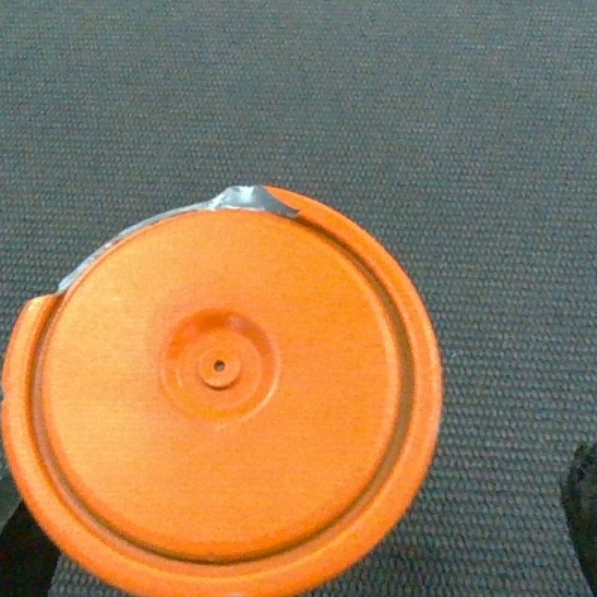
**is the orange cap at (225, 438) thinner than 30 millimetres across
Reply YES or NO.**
NO

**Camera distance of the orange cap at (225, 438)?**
Around 68 millimetres

